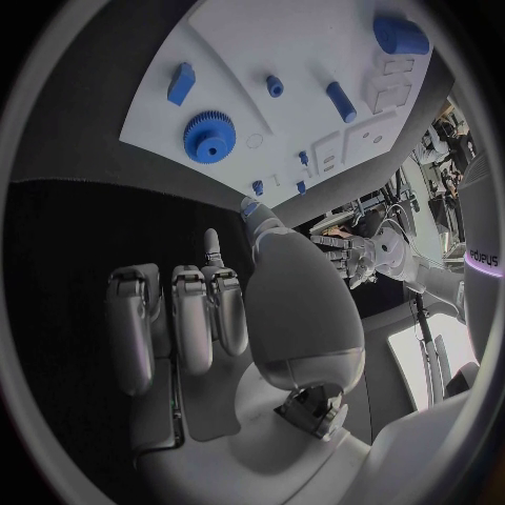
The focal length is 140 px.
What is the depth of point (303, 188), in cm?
30.6
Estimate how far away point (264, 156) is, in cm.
20.1
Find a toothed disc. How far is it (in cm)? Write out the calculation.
Location: (211, 138)
Edge pixels: (209, 112), (209, 163)
Apparent size = 163 - 112 = 51 px
True size: about 4.8 cm
Distance = focal length * true size / apparent size = 140 * 4.8 / 51 = 13.2 cm
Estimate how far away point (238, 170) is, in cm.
21.7
